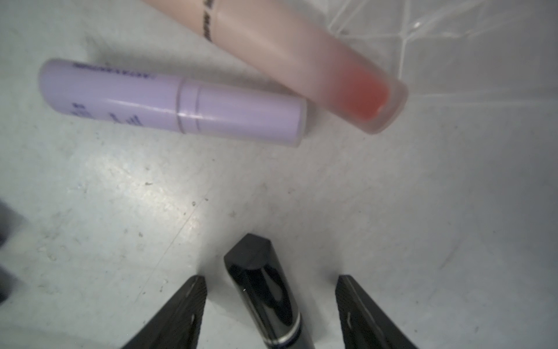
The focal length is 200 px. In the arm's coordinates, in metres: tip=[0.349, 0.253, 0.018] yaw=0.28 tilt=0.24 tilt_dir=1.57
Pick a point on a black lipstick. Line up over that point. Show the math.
Black lipstick: at (265, 290)
Going straight down, the gripper lands at: (272, 285)
Gap right in the image ≈ -0.003 m
Gap up in the image ≈ 0.013 m (as if seen from straight overhead; perspective puts the point's pixel below the landing spot)
Image right, in the arm's axes = (cos(yaw), sin(yaw)) = (cos(0.28), sin(0.28)) = (0.961, 0.276)
Image up, in the arm's axes = (-sin(yaw), cos(yaw)) = (-0.276, 0.961)
Move = gap right * image right + gap up * image up = -0.003 * (0.961, 0.276) + 0.013 * (-0.276, 0.961) = (-0.006, 0.012) m
New position = tip + move = (0.349, 0.253) + (-0.006, 0.012) = (0.343, 0.265) m
Distance to move = sqrt((-0.006)^2 + 0.012^2) = 0.013 m
Lined up to begin with (within 0.02 m)? 0.013 < 0.02, so yes
